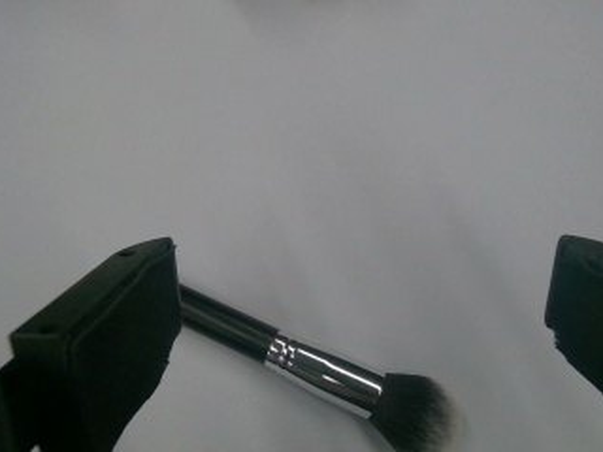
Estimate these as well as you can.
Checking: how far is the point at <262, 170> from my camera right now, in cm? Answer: approximately 23cm
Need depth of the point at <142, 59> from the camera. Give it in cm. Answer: approximately 26cm
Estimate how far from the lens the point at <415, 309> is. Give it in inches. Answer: approximately 8in
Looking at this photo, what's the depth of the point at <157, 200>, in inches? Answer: approximately 9in
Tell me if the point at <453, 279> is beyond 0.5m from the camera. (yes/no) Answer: no
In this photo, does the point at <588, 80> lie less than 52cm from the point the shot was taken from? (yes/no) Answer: yes
